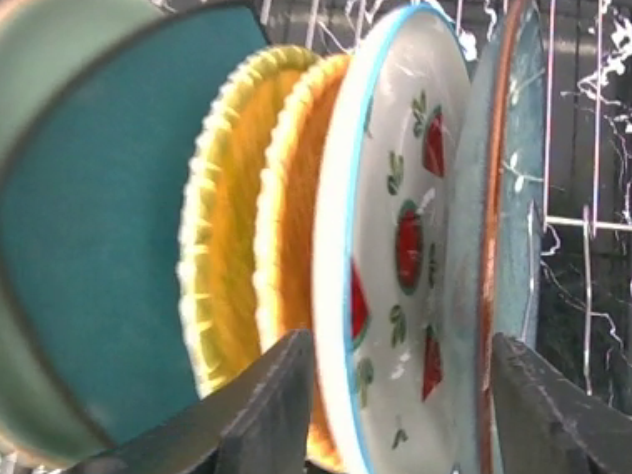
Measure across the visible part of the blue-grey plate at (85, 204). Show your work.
Actual size ≈ 13.4 cm
Edges: (74, 397), (145, 28)
Size in pixels = √((145 − 74)² + (397 − 28)²) = 376 px
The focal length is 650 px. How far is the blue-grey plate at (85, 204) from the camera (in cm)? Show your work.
Depth = focal length × actual size ÷ size in pixels = 650 × 13.4 ÷ 376 = 23.2 cm
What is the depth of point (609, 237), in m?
0.400
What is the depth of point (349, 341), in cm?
18.7
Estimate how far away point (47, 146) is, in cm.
20.0
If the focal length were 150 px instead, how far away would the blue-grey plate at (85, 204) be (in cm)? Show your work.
Depth = focal length × actual size ÷ size in pixels = 150 × 13.4 ÷ 376 = 5.3 cm
